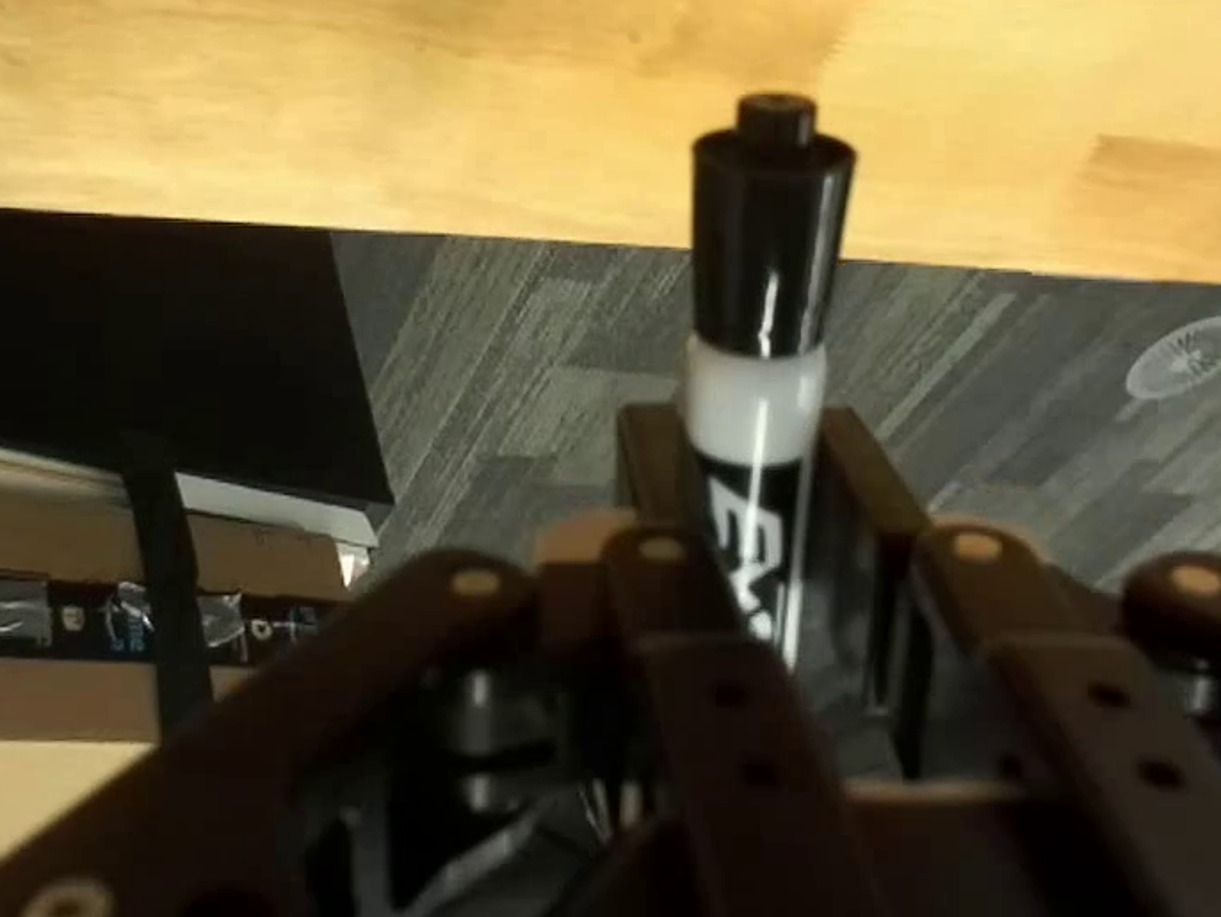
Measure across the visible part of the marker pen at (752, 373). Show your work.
Real span ~ 1.6 cm
Edge pixels: (685, 366), (823, 382)
Span in pixels = sqrt((823 - 685)**2 + (382 - 366)**2) = 139 px
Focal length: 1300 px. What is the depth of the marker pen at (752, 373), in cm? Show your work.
Distance = focal length * real span / span in pixels = 1300 * 1.6 / 139 = 15.0 cm
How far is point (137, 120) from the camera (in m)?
0.376
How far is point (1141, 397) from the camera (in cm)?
246.3
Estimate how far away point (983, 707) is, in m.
0.105
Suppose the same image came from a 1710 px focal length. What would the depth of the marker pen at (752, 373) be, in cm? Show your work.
Distance = focal length * real span / span in pixels = 1710 * 1.6 / 139 = 19.7 cm
